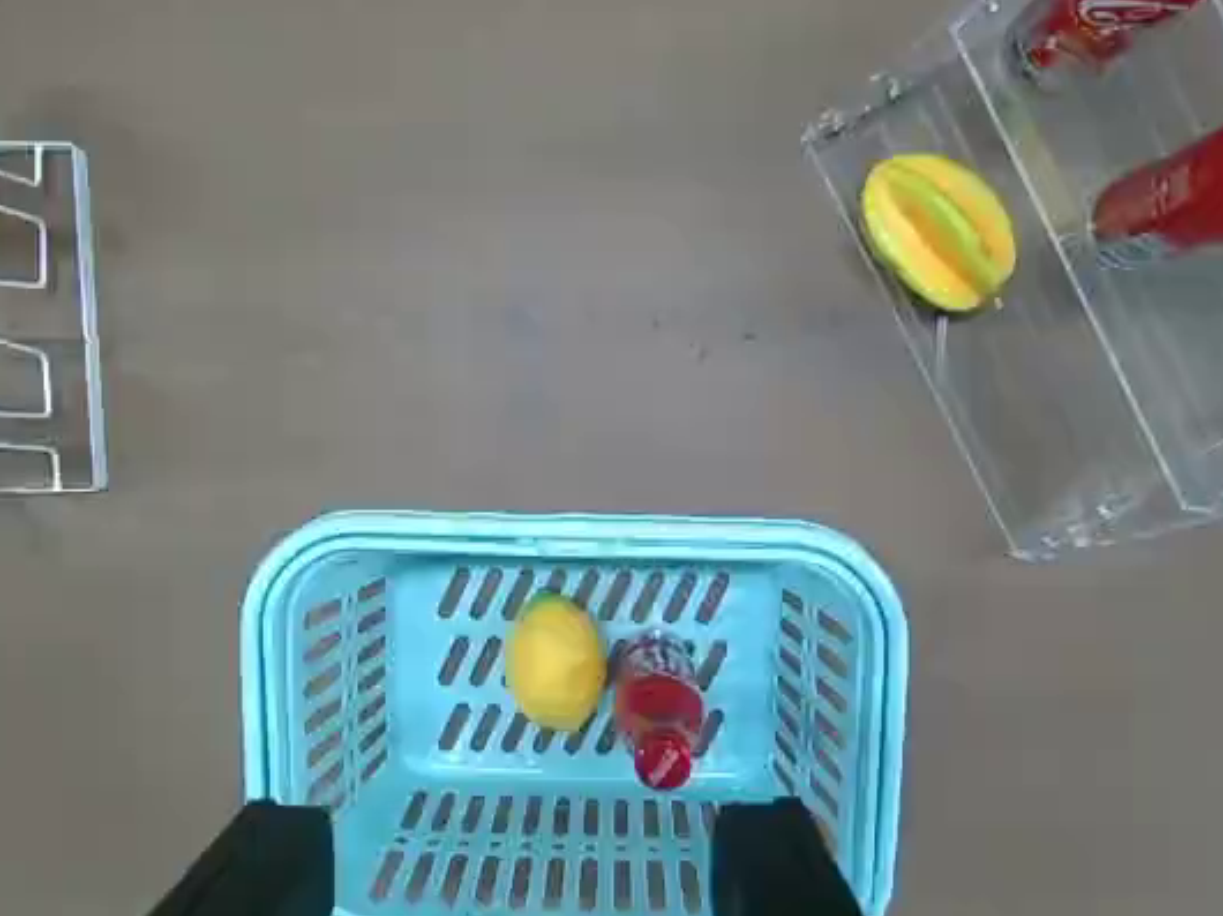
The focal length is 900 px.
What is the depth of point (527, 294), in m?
0.585
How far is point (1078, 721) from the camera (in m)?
0.605
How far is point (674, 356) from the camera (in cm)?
58.6
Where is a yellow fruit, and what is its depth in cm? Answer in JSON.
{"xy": [554, 663], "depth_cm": 55.2}
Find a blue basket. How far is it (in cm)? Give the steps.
Pixel: (291, 667)
Endpoints: (242, 741), (902, 755)
Size in pixels = √((902 - 242)² + (755 - 741)²) = 660 px
True size ≈ 32.2 cm
Depth = focal length × true size / size in pixels = 900 × 32.2 / 660 = 43.9 cm
